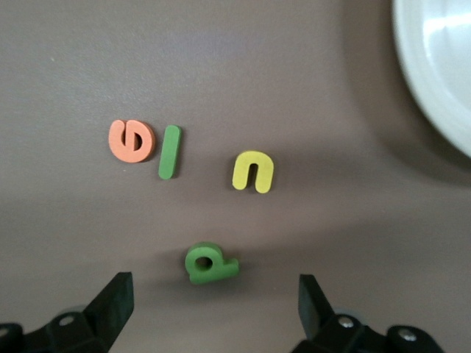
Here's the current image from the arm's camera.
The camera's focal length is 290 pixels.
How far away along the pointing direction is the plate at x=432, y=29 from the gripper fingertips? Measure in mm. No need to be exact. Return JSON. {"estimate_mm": 9}
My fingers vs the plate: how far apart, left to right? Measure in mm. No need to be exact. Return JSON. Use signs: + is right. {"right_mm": 119}
